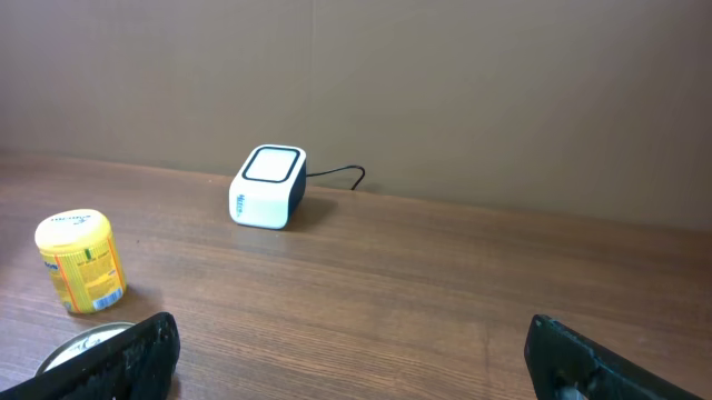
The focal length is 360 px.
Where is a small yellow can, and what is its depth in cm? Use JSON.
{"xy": [75, 242], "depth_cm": 32.3}
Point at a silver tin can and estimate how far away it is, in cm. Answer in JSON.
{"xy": [78, 342], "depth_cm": 28.2}
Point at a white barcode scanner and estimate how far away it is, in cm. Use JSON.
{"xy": [268, 187], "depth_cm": 50.6}
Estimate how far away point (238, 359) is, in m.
0.312
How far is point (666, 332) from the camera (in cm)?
36.3
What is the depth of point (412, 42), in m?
0.551
